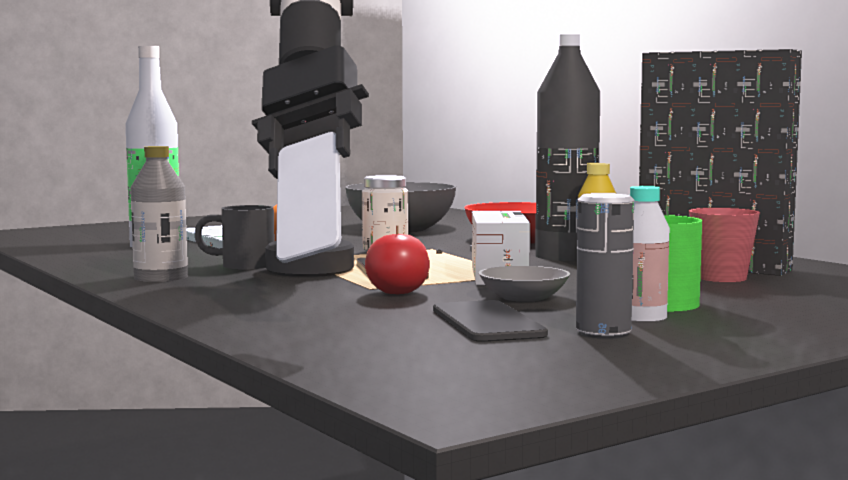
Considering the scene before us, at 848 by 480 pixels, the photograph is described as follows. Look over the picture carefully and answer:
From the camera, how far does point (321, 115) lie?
1175 mm

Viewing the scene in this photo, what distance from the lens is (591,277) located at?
103.3 cm

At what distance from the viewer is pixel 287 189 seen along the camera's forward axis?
110.7 centimetres

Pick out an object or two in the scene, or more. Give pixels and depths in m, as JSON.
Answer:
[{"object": "phone", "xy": [308, 198], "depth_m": 1.089}, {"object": "box", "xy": [725, 139], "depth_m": 1.411}]

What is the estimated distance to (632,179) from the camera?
5.901 feet

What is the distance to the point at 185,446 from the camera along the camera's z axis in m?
3.375

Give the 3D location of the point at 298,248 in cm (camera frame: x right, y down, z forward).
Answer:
(-12.1, 0.8, 106.1)

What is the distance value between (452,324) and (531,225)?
1.890 feet

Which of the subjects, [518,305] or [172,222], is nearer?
[518,305]

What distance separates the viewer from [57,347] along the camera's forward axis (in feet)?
12.259

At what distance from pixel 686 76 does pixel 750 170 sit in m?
0.148

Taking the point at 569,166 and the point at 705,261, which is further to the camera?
the point at 569,166

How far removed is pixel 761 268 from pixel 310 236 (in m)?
0.642

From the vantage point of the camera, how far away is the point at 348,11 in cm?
126.6

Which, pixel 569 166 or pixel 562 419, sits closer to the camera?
pixel 562 419

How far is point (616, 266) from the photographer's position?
1027 millimetres

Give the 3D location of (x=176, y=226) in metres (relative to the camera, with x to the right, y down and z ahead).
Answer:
(-0.308, -0.017, 1.363)

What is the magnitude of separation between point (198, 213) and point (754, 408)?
2990mm
